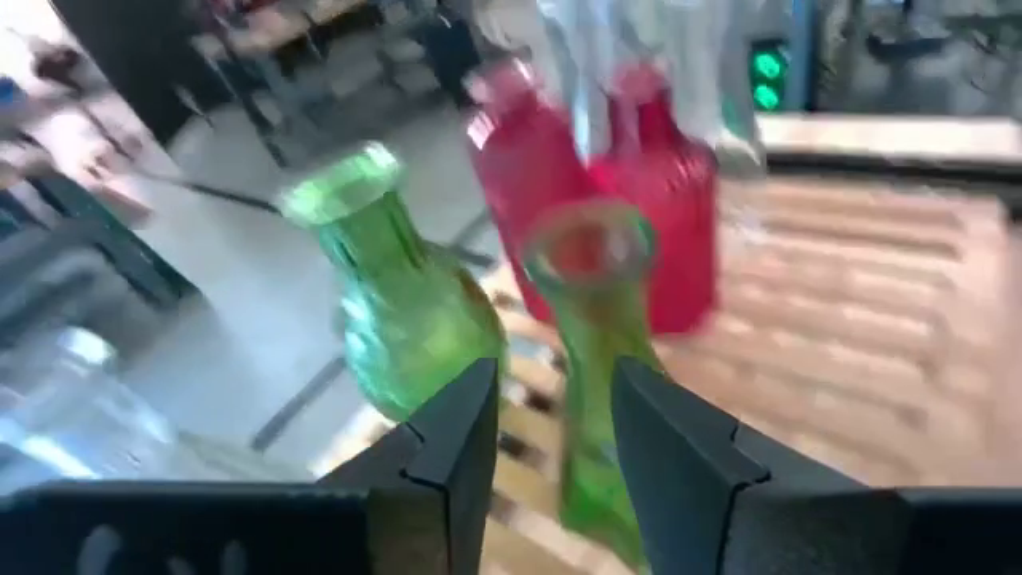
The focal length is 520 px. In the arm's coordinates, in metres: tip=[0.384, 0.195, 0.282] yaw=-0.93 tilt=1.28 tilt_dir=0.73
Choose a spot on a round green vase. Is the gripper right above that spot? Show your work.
Round green vase: at (400, 304)
Spot straight below the gripper: below the image
Error right in the image ≈ -0.066 m
Error up in the image ≈ 0.083 m
Image right, in the arm's axes = (cos(yaw), sin(yaw)) = (cos(-0.93), sin(-0.93)) = (0.598, -0.802)
Image up, in the arm's axes = (-sin(yaw), cos(yaw)) = (0.802, 0.598)
Move = error right · image right + error up · image up = -0.066 · (0.598, -0.802) + 0.083 · (0.802, 0.598) = (0.027, 0.103) m
Target = tip + move = (0.384, 0.195) + (0.027, 0.103) = (0.411, 0.298) m
Distance to move = √(0.027² + 0.103²) = 0.106 m
Lined up (within 0.02 m)? 0.106 ≥ 0.02, so no
